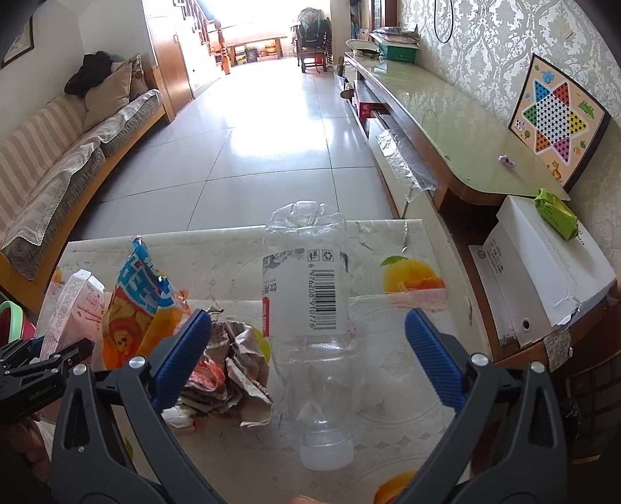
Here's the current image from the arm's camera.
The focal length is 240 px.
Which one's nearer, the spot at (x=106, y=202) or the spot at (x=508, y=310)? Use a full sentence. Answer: Comparing the spot at (x=106, y=202) with the spot at (x=508, y=310), the nearer to the camera is the spot at (x=508, y=310).
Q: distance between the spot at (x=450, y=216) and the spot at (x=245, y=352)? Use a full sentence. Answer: The distance of the spot at (x=450, y=216) from the spot at (x=245, y=352) is about 510 mm.
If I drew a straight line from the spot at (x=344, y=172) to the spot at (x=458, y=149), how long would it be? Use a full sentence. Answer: As the crow flies, the spot at (x=344, y=172) to the spot at (x=458, y=149) is 638 mm.
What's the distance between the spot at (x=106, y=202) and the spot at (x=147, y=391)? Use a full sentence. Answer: The vector from the spot at (x=106, y=202) to the spot at (x=147, y=391) has a length of 1604 mm.
